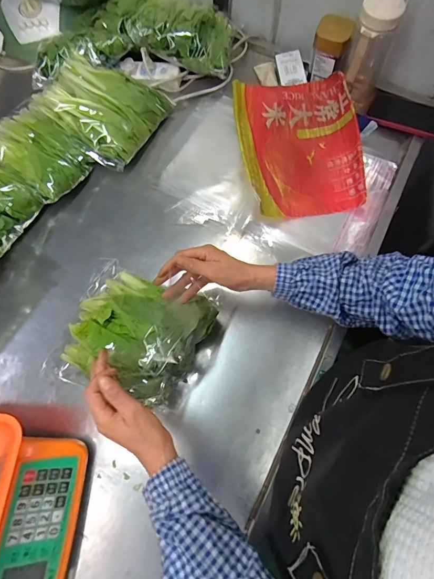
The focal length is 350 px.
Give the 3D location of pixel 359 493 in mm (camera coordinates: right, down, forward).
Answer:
(106, 147, 271)

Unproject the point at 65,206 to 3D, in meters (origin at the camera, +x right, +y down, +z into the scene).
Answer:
(-0.292, -0.165, 0.678)

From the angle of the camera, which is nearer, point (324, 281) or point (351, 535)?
point (351, 535)

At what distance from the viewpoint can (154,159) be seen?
673 mm

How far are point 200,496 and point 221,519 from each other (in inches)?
1.41

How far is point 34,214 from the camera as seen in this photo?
636 millimetres

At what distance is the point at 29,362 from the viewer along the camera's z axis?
0.599 metres

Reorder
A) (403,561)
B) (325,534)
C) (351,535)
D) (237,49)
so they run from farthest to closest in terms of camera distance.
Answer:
(237,49) → (325,534) → (351,535) → (403,561)

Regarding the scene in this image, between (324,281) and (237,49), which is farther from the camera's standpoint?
(237,49)

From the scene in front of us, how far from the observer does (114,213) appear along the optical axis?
65.5cm

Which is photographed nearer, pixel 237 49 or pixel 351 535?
pixel 351 535

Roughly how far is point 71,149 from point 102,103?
0.103 meters

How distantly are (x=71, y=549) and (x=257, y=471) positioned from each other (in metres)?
0.262

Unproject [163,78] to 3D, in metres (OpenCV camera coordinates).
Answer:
(-0.112, -0.450, 0.706)

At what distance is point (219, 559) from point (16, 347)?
1.444 ft

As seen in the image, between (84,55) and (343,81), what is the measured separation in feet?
1.618

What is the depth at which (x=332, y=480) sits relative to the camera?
0.309 meters

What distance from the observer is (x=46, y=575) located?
0.486 meters

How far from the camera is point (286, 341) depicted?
1.908 ft

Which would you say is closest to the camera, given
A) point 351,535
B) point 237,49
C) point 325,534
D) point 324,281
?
point 351,535

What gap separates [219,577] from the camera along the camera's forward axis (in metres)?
0.369

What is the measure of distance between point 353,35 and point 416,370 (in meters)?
0.577

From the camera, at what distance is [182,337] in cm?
49.7
